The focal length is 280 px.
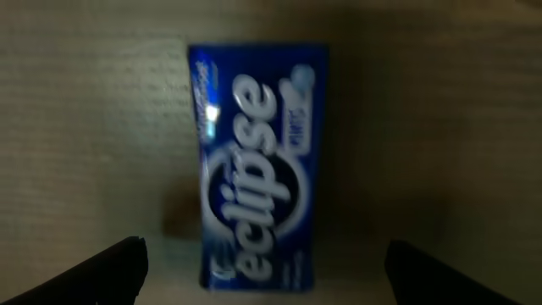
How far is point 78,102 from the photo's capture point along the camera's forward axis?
0.096 metres

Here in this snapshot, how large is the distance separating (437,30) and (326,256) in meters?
0.090

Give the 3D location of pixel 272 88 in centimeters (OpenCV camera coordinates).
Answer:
(0.1, -1.7, 7.2)

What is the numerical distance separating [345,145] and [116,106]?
8.1 cm

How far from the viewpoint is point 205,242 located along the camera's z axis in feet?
0.274

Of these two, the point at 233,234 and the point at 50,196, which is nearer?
the point at 233,234

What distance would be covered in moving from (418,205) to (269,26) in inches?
3.35

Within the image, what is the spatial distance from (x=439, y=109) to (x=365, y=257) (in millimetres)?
62

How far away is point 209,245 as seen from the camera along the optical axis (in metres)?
0.083

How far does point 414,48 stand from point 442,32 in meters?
0.010

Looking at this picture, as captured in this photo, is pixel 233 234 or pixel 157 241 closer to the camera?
pixel 233 234

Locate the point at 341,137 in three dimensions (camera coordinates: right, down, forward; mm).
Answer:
(26, -6, 99)

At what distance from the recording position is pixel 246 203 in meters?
0.079

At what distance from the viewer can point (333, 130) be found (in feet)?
0.324

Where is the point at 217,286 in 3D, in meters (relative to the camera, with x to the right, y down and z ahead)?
(-0.016, 0.041, 0.087)

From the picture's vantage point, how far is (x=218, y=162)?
7.6cm

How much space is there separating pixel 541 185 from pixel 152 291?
0.158 m

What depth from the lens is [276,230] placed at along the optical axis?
0.268 feet

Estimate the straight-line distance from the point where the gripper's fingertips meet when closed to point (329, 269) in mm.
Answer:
31

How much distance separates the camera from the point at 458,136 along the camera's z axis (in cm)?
10.0

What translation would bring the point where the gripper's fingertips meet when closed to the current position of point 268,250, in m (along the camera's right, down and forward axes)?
(-0.001, -0.002, -0.016)

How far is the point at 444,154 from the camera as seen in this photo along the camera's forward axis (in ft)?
0.332

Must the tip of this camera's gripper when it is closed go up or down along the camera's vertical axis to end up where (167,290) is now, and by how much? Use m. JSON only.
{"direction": "down", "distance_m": 0.025}

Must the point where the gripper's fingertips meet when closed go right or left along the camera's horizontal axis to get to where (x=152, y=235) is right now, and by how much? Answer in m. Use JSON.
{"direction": "left", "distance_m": 0.046}
